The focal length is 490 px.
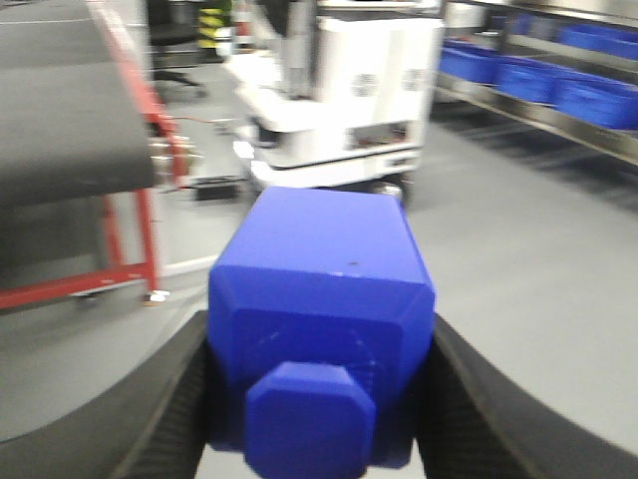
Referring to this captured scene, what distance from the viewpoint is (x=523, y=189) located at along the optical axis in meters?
2.616

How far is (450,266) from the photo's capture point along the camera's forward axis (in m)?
1.935

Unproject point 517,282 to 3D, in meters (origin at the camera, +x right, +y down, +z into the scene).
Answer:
(0.740, 0.222, 1.861)

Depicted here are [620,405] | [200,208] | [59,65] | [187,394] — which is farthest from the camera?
[200,208]

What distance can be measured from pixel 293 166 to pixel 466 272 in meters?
0.779

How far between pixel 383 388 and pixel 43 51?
151.9 cm

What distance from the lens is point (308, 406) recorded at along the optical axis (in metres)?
0.089

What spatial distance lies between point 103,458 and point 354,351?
0.046m

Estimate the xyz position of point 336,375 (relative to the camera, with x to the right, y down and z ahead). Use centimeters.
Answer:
(0.3, 2.8, 9.1)

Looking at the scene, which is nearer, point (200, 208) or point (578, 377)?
point (578, 377)

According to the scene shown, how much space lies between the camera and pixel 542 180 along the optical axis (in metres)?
2.732

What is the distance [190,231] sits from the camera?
6.736ft

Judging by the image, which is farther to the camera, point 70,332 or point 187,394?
point 70,332

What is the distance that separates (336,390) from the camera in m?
0.089

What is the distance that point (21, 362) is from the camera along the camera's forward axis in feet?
4.450

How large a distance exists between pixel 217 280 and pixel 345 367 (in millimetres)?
30

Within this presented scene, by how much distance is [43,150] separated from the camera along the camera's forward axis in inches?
30.42

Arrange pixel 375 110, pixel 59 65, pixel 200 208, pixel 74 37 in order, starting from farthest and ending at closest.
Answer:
pixel 200 208 > pixel 375 110 > pixel 74 37 > pixel 59 65

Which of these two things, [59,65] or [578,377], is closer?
[59,65]

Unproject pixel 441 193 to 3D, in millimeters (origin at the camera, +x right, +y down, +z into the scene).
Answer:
(617, -155, 2521)

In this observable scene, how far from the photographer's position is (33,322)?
149.7cm

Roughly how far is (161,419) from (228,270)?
0.031 m
